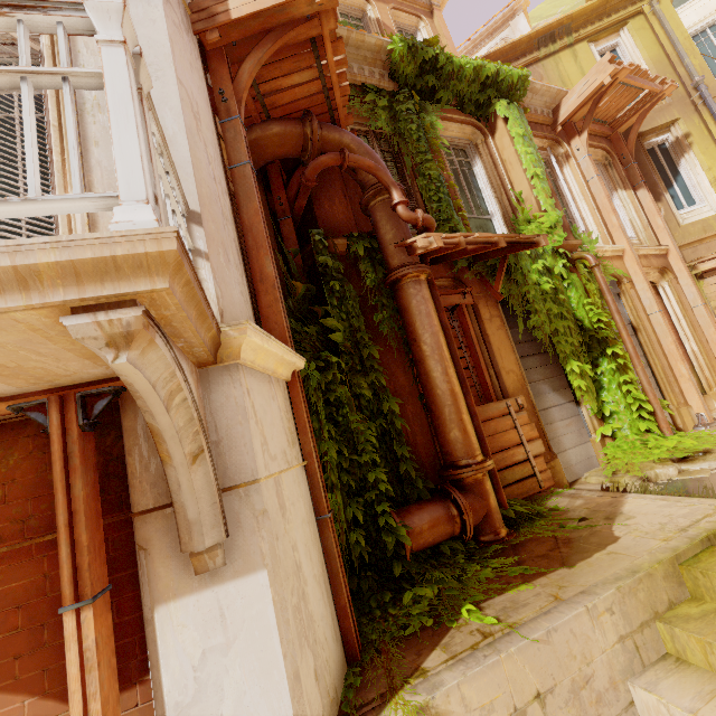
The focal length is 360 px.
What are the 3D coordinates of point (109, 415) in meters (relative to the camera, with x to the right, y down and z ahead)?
(-1.64, 0.38, 2.36)

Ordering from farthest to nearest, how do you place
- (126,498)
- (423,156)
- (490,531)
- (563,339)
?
(423,156) > (563,339) > (490,531) > (126,498)

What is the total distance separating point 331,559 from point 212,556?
1281mm

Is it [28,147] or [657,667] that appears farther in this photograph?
[657,667]

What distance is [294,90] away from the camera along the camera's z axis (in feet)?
16.2

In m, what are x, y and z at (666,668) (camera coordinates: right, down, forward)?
(2.28, 2.29, 2.64)

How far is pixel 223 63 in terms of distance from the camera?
398 centimetres

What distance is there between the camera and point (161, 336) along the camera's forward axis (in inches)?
54.4

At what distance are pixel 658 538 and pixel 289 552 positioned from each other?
11.6ft

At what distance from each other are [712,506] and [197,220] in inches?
224

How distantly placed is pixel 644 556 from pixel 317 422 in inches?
125

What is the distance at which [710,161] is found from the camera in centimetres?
1039

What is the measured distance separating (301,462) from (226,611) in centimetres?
120

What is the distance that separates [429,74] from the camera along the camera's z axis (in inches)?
302

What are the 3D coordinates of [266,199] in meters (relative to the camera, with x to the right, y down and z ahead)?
(-1.47, -2.54, 5.75)

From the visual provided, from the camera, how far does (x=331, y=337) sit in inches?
177

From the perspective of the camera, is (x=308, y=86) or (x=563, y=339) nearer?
(x=308, y=86)

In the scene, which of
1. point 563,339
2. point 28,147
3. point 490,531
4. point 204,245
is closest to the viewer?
point 28,147

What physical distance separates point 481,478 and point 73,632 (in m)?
4.09

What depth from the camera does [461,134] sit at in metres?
8.52

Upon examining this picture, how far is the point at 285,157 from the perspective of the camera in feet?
17.7

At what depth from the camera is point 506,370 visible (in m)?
6.51

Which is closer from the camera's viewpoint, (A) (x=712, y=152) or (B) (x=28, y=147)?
(B) (x=28, y=147)
